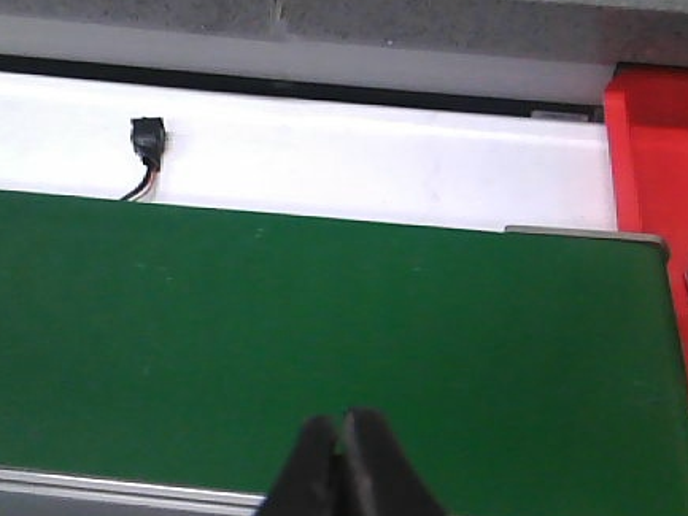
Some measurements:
The point at (10, 164) sits deeper in the scene than the point at (53, 261), by 14 cm.
The segment joining the point at (417, 304) and the red tray at (660, 135) has a length of 26 cm.
Comparing how far the red tray at (660, 135) and the point at (444, 385) are from the camera, the farther is the red tray at (660, 135).
Comparing the point at (417, 304) and the point at (591, 200), the more distant object is the point at (591, 200).
In this image, the depth of the point at (587, 467) is roughly 31 cm.
